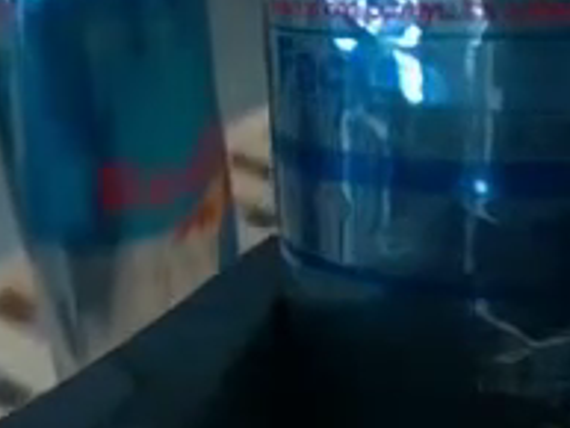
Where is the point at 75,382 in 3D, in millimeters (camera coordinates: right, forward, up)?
(-14, 74, -12)

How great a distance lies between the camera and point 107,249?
23.2 cm

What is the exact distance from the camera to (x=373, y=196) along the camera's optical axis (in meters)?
0.077

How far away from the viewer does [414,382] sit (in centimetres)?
7.9

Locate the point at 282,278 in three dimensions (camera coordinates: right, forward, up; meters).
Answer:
(0.000, 0.093, -0.006)

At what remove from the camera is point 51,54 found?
207 mm

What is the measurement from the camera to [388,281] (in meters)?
0.078

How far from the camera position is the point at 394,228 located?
0.077 metres

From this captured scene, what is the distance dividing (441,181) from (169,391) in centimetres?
2.5

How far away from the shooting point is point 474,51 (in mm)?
70

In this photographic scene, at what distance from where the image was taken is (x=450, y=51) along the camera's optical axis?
7.1 centimetres

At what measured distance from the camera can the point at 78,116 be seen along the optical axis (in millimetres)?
214

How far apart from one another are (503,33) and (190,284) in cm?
18.3

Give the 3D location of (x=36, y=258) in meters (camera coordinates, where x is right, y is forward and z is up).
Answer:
(-0.057, 0.242, -0.010)
